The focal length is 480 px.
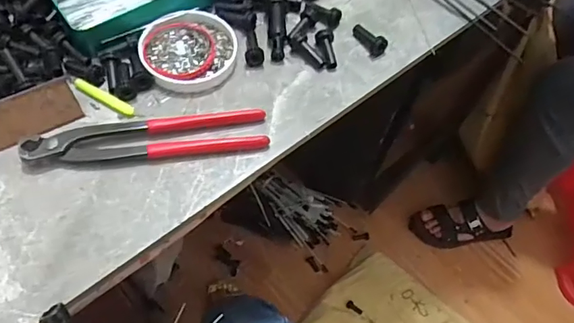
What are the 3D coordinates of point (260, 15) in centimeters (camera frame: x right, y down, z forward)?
(-2.8, -15.2, 50.8)

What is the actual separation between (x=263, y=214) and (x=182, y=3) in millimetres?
809

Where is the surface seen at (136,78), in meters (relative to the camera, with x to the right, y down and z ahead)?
(-0.136, -0.074, 0.430)

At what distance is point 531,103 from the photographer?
3.225 feet

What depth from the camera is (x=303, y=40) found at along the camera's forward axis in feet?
1.560

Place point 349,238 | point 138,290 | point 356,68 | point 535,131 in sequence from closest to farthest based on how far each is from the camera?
point 356,68
point 535,131
point 138,290
point 349,238

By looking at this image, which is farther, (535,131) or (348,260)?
(348,260)

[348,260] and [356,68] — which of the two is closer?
[356,68]

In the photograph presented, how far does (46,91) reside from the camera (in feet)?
1.319

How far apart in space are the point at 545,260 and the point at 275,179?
86.5 centimetres

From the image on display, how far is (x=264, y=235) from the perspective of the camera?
47.97 inches

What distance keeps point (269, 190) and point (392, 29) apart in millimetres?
791

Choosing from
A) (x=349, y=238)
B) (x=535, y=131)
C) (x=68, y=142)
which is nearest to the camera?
(x=68, y=142)

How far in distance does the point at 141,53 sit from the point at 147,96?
42mm

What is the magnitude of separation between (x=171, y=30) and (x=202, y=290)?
78.3 cm

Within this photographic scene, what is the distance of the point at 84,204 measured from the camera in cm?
37.6

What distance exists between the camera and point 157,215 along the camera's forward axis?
375 mm

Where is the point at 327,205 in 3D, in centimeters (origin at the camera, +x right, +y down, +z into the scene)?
(10.3, 11.5, 124.1)

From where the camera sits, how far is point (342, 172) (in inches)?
47.82

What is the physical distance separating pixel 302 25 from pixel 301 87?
0.237 ft

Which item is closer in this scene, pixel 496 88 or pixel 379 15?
pixel 379 15

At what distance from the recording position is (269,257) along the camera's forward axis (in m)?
1.188

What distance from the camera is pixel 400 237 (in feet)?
4.038
